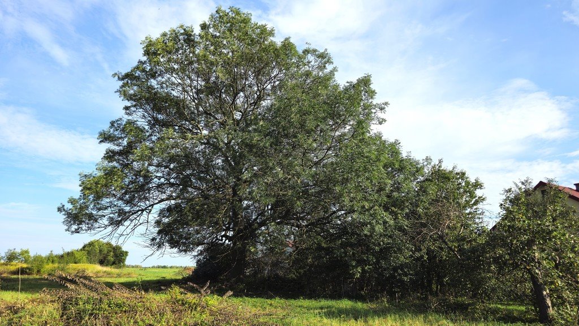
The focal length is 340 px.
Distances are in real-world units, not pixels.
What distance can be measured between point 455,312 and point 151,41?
53.0 feet

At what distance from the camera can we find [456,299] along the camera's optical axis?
12297 millimetres

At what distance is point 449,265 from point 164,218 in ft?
41.7

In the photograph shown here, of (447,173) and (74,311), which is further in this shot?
(447,173)

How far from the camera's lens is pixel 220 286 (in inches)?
698

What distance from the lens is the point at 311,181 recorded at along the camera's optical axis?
13.8m

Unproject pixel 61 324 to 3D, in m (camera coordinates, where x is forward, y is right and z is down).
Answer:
(6.39, -4.31, 3.04)

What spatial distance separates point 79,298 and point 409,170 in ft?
45.3

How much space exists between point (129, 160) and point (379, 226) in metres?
11.1

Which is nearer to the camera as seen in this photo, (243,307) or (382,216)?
(243,307)

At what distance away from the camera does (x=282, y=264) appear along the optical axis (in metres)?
18.6

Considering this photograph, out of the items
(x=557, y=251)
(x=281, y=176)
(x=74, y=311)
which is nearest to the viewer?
(x=74, y=311)

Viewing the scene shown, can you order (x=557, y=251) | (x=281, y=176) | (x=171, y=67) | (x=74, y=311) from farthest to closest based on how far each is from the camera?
(x=171, y=67) → (x=281, y=176) → (x=557, y=251) → (x=74, y=311)

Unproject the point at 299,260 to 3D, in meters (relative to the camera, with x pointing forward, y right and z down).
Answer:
(18.16, 0.53, 5.20)

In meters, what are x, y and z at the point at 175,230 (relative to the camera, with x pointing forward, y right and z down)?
(16.06, -5.44, 3.21)

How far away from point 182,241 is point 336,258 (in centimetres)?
765

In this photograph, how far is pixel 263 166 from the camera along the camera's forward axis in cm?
1309

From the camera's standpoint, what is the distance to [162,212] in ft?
53.3

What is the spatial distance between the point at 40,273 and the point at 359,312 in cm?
2481

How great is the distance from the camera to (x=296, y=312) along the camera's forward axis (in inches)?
445

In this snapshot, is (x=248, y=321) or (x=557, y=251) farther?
(x=557, y=251)

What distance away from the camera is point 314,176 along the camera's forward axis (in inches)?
541

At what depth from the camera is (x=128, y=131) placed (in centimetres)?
1442
